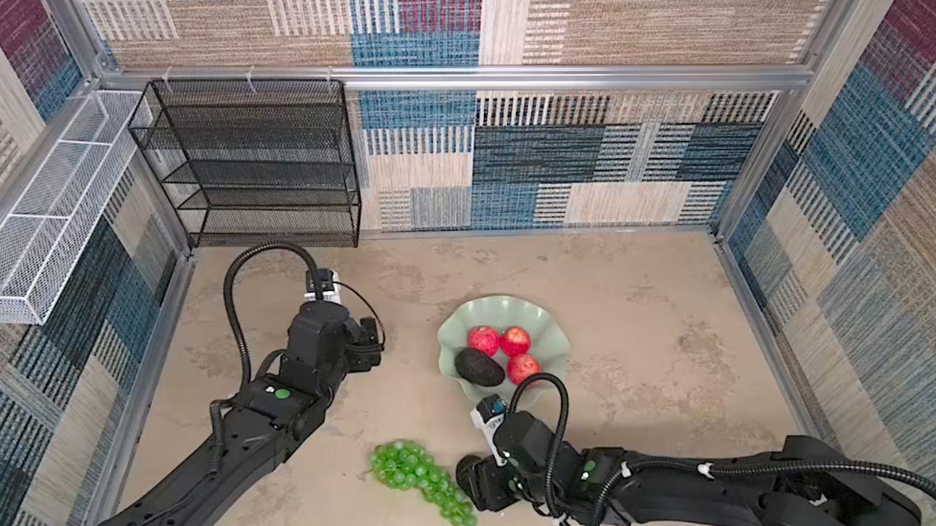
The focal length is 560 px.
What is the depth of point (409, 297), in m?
1.126
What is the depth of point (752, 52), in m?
0.963
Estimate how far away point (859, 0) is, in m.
0.862
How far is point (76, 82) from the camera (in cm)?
91.9
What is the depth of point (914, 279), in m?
0.774
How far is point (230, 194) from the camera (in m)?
1.189
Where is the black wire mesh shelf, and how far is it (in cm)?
(240, 163), 112.1 cm
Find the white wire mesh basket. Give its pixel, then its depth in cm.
(16, 280), 71.3 cm
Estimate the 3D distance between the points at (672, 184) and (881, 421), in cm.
57.0
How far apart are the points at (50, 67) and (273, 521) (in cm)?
77.1
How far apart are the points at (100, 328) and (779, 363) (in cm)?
123.5
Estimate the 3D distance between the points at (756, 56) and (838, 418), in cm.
63.0
